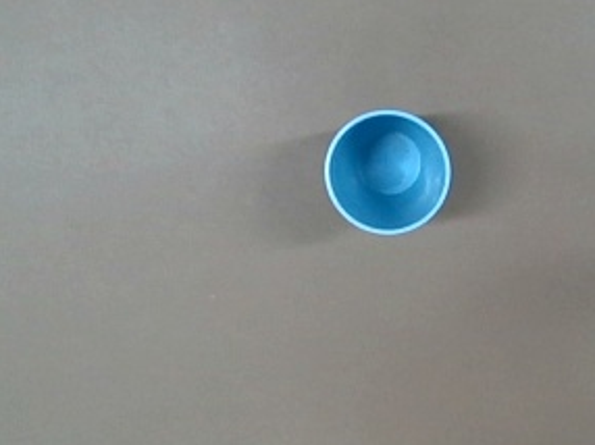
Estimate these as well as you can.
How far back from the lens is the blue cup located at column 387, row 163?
23.6 inches.

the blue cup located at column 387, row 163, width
3.5 inches.

